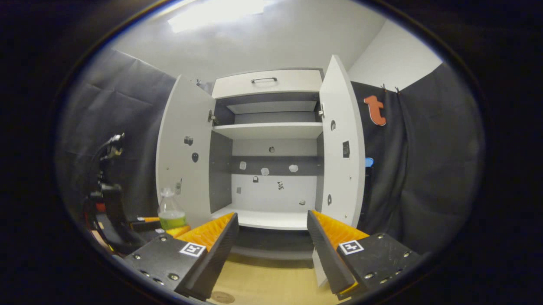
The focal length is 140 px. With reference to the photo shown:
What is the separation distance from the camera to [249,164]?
0.80 meters

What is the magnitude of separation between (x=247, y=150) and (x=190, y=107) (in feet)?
1.52

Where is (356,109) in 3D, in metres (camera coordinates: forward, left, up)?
(0.232, -0.173, 0.101)

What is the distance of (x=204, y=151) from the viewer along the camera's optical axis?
0.51 m

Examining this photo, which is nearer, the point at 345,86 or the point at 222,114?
the point at 345,86

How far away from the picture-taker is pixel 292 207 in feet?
2.43

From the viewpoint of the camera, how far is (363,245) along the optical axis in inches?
2.18

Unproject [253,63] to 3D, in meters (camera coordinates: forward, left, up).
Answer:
(1.802, 0.289, 1.638)

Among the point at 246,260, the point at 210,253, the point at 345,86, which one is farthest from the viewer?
the point at 246,260

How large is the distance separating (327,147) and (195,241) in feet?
1.48

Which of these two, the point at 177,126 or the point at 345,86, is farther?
the point at 177,126

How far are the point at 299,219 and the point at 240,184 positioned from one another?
0.41 meters

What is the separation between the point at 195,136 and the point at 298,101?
1.614ft

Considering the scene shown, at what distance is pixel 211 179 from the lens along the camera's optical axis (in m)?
0.56

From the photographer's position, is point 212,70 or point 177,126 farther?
point 212,70

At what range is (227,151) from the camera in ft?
2.46

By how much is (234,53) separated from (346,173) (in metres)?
2.31

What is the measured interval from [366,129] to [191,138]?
1.03 m

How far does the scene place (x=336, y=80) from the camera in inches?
11.60

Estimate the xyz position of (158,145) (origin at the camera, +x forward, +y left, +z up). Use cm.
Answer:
(27.8, 29.8, 2.3)

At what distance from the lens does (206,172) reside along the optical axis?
0.52 m

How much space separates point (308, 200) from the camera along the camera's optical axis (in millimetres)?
734

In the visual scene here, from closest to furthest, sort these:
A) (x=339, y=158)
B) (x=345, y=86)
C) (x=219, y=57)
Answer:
1. (x=345, y=86)
2. (x=339, y=158)
3. (x=219, y=57)
